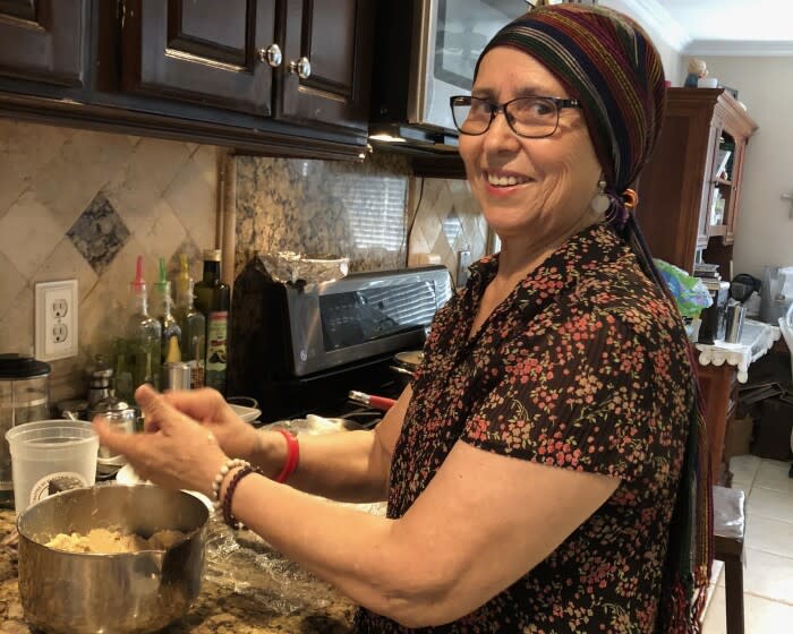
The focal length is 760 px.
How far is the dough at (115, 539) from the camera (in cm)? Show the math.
Opposite edges: (48, 541), (182, 541)
Real size ≈ 16.5 cm
Size in pixels = 182 - 48 = 134 px
Depth = focal length * real size / size in pixels = 760 * 16.5 / 134 = 93.6 cm
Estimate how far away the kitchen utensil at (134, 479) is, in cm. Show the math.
Opposite edges: (116, 473), (213, 503)
Real size ≈ 16.3 cm
Size in pixels = sqrt((213 - 116)^2 + (503 - 473)^2) = 102 px
Depth = focal length * real size / size in pixels = 760 * 16.3 / 102 = 121.5 cm
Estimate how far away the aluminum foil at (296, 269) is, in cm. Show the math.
Opposite edges: (260, 262), (349, 264)
Real size ≈ 21.3 cm
Size in pixels = sqrt((349 - 260)^2 + (264 - 262)^2) = 89 px
Depth = focal length * real size / size in pixels = 760 * 21.3 / 89 = 181.9 cm
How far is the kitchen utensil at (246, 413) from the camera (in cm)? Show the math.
Opposite edges: (230, 407), (261, 412)
Real size ≈ 6.4 cm
Size in pixels = sqrt((261 - 230)^2 + (412 - 407)^2) = 31 px
Depth = focal length * real size / size in pixels = 760 * 6.4 / 31 = 156.9 cm
